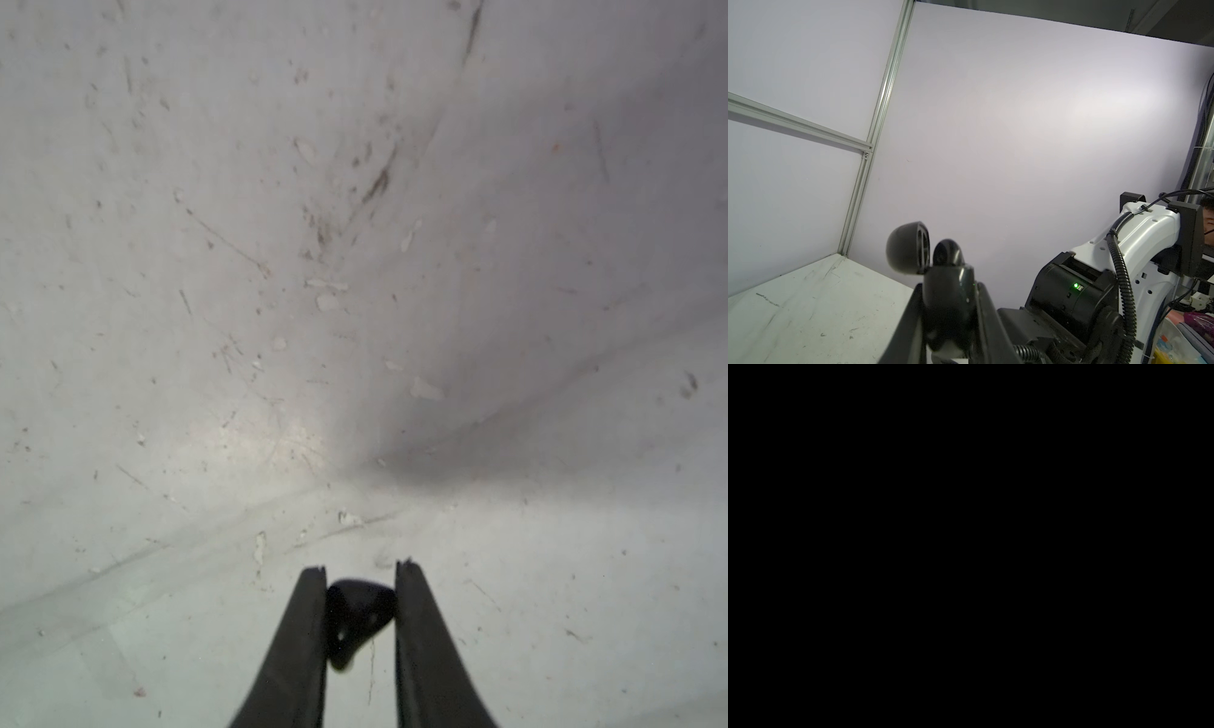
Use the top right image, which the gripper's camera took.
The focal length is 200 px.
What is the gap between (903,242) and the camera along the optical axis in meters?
0.09

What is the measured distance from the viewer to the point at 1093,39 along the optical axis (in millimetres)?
693

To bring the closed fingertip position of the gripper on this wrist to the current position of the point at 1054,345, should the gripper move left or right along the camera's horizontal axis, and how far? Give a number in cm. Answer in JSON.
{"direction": "right", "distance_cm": 9.3}

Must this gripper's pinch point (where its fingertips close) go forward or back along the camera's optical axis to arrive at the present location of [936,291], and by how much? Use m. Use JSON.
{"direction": "back", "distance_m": 0.019}

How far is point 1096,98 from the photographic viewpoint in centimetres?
68.9

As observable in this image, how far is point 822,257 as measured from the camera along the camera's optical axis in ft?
2.23

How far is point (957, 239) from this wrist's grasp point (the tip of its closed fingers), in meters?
0.65

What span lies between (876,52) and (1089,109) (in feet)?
2.38

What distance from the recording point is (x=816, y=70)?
0.48 meters

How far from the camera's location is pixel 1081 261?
283 millimetres

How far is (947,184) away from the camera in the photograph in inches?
28.97

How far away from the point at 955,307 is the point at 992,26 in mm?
860

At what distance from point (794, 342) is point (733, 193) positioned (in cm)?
31.0

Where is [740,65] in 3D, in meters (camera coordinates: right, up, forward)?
(-0.431, 0.204, 0.337)

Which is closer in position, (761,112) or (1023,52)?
(761,112)

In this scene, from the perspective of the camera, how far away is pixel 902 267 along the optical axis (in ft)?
0.28

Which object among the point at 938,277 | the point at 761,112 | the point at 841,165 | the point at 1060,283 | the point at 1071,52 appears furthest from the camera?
the point at 1071,52

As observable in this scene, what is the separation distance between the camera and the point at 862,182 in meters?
0.75

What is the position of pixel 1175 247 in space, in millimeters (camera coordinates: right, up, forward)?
(309, -93, 348)

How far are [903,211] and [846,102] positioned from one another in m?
0.39

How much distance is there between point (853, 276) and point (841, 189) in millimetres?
277

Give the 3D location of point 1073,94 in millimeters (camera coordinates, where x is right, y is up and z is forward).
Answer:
(325, 265, 697)

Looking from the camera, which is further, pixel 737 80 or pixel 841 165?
pixel 841 165

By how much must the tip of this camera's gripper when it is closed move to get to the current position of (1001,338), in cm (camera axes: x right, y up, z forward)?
(2.0, 0.4, -2.8)

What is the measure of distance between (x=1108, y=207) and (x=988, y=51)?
0.62 meters

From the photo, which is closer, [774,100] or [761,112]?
[761,112]

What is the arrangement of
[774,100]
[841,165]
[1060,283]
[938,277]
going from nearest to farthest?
[938,277], [1060,283], [774,100], [841,165]
